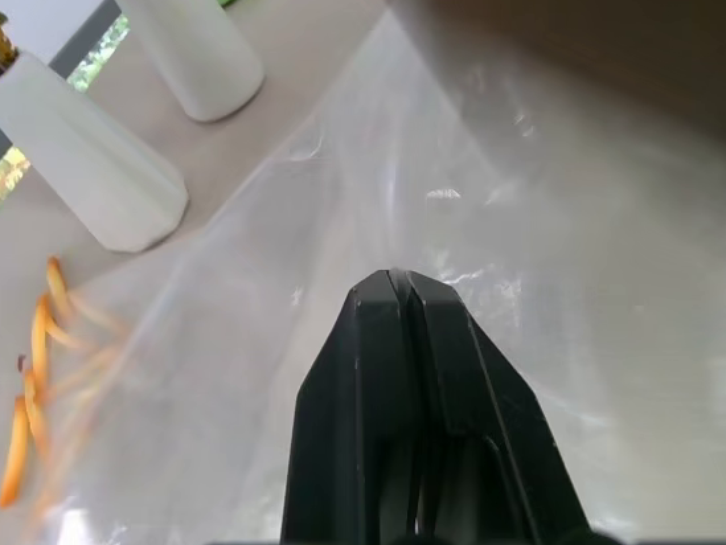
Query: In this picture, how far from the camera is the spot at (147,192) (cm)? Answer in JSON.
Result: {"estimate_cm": 34.1}
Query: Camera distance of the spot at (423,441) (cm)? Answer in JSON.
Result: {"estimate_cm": 6.2}
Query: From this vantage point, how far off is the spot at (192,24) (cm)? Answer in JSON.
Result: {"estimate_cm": 37.5}
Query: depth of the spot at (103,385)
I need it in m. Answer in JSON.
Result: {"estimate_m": 0.307}
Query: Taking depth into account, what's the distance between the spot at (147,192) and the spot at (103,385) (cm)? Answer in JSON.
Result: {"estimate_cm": 12.7}
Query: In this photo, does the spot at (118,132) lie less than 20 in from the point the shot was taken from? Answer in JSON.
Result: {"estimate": true}
